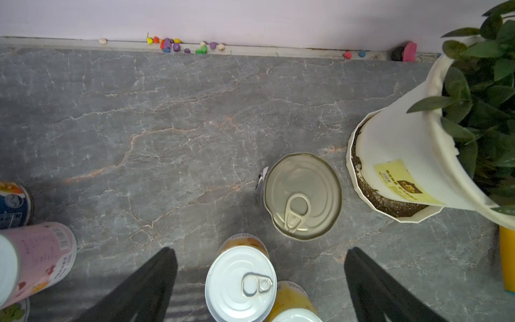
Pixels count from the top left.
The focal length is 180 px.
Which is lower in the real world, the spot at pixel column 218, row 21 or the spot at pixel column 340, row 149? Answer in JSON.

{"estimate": "spot at pixel column 340, row 149"}

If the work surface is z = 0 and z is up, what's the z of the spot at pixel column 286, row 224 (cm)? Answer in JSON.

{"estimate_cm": 10.5}

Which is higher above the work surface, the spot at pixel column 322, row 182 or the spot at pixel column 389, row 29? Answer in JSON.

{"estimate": "spot at pixel column 322, row 182"}

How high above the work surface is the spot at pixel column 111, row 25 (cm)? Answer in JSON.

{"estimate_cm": 2.8}

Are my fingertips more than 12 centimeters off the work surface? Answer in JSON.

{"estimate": true}

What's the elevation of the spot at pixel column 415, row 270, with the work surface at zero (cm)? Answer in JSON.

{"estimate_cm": 0.0}

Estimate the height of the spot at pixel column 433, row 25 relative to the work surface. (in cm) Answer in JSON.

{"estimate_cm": 6.7}

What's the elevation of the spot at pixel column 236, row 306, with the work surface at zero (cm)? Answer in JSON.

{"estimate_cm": 6.1}

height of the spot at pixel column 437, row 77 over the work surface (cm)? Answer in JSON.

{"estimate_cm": 13.9}

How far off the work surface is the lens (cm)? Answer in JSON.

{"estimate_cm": 26.8}

